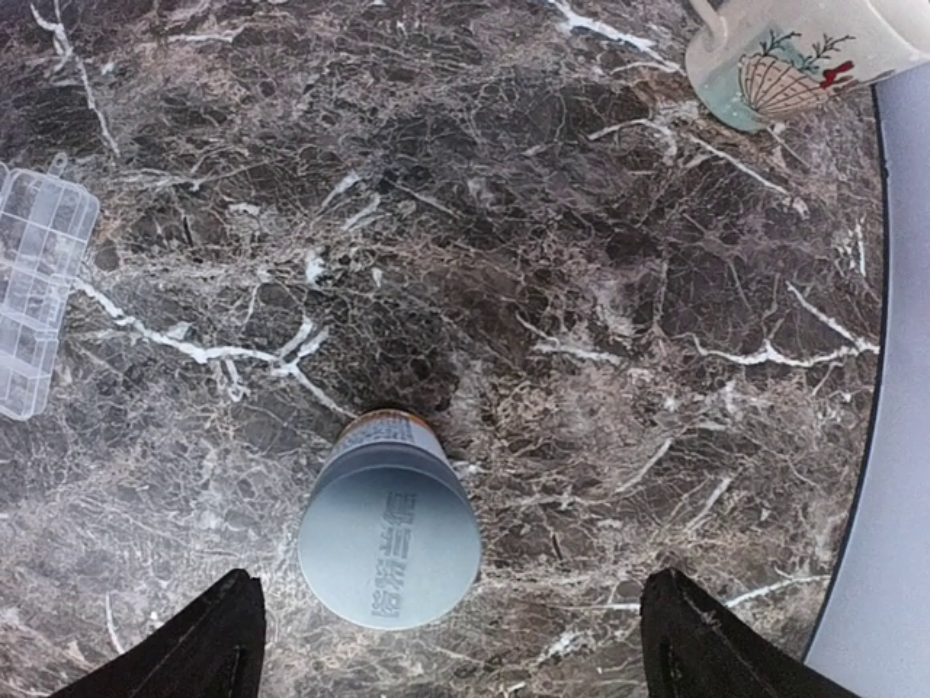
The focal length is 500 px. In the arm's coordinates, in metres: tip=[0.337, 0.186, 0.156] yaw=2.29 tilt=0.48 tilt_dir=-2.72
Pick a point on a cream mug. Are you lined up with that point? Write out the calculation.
Cream mug: pixel (766, 61)
Where the gripper would land: (434, 545)
Error right in the picture ≈ 0.173 m
Error up in the picture ≈ 0.199 m
Picture right, in the arm's axes = (cos(yaw), sin(yaw)) = (cos(2.29), sin(2.29)) = (-0.659, 0.752)
Picture up, in the arm's axes = (-sin(yaw), cos(yaw)) = (-0.752, -0.659)
Move = error right × picture right + error up × picture up = 0.173 × (-0.659, 0.752) + 0.199 × (-0.752, -0.659) = (-0.264, -0.001) m
New position = tip + move = (0.337, 0.186) + (-0.264, -0.001) = (0.073, 0.185) m
Length of the move = √((-0.264)² + (-0.001)²) = 0.264 m
Lined up (within 0.02 m)? 0.264 ≥ 0.02, so no
